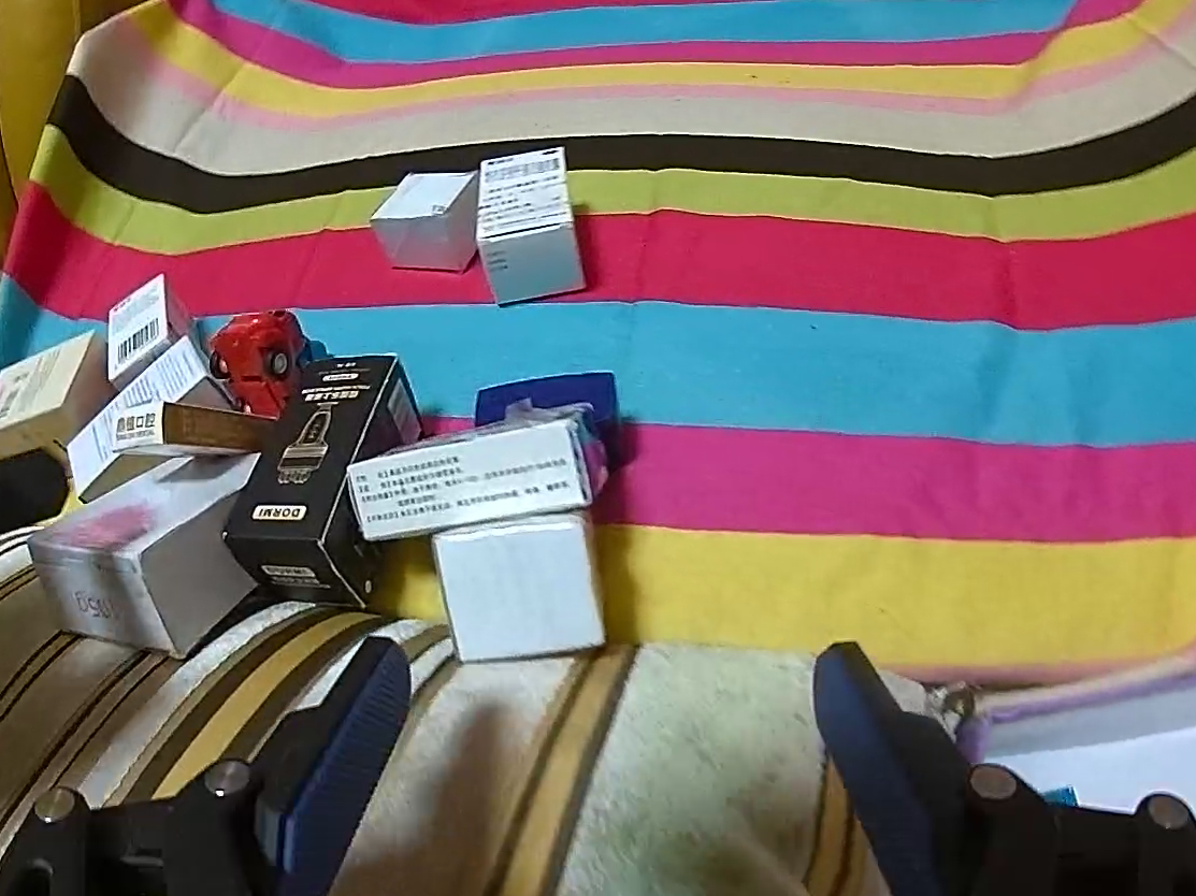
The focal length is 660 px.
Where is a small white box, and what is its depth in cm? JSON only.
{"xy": [522, 593], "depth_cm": 16.5}
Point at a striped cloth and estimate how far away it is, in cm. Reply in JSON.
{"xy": [969, 306], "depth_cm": 26.0}
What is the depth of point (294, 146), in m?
0.423
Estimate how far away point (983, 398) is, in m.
0.232
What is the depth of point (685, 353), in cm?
26.0
